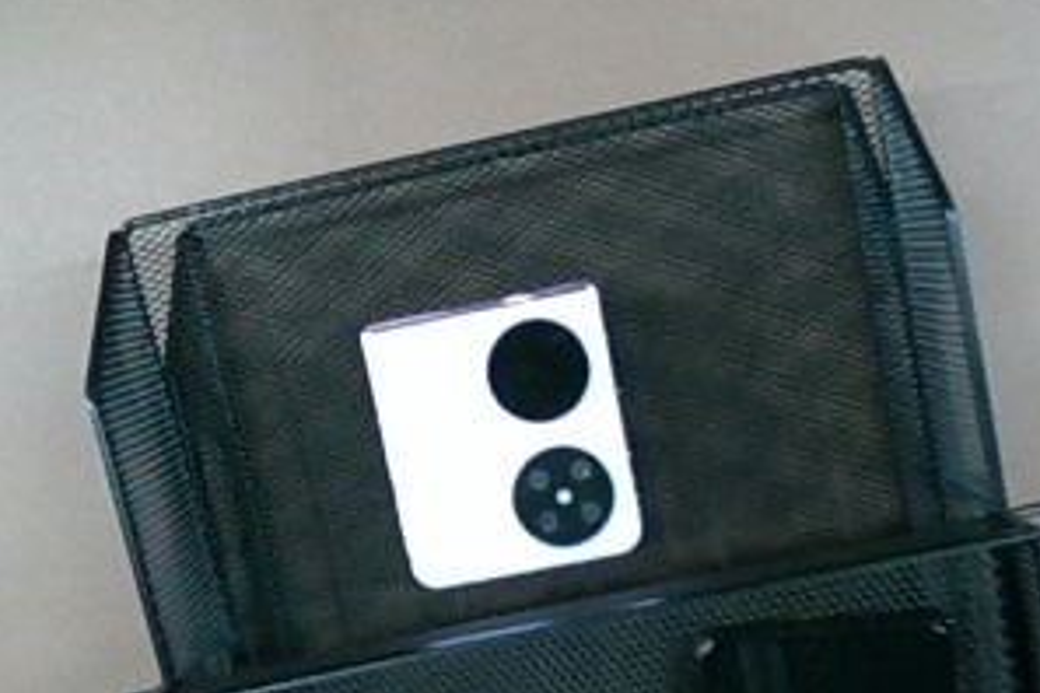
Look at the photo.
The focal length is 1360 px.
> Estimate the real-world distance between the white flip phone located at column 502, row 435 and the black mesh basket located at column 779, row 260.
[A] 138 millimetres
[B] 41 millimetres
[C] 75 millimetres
[A]
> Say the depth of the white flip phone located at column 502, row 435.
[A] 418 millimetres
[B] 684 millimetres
[A]
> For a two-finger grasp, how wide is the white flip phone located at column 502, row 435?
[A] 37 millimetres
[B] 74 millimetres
[B]
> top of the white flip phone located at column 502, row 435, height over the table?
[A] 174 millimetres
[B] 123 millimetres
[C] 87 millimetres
[C]
